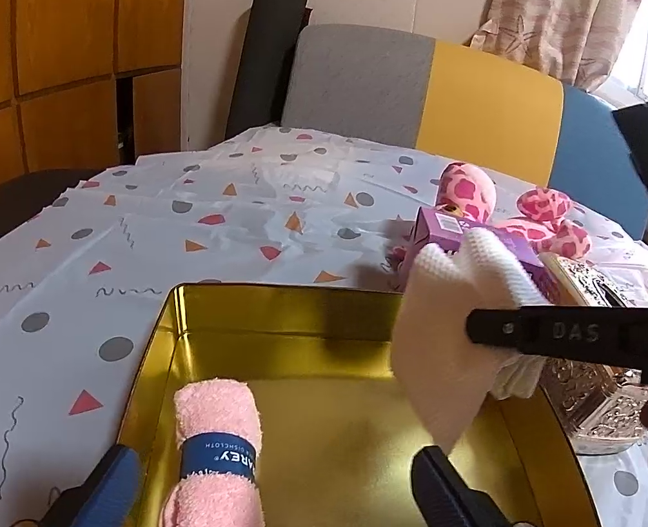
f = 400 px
1. farther from camera: pixel [610, 352] or pixel [396, 35]?
pixel [396, 35]
2. I'd like the distance from the camera to pixel [490, 460]. (in centimetres)
25.0
3. How far away does the patterned tablecloth at pixel [33, 302] sit from the point where this was shot in centimetres?
32.3
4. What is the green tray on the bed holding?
The tray is gold, not green; it holds a rolled pink towel.
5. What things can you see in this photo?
A shiny tray, a rolled towel, a pale cloth, a purple box, an ornate metallic box, a spotted plush toy, a patterned sheet, a padded backrest, a curtain, wooden panels and gripper parts.
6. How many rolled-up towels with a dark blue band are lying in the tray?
One
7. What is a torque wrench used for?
Tightening bolts or nuts to a set torque.
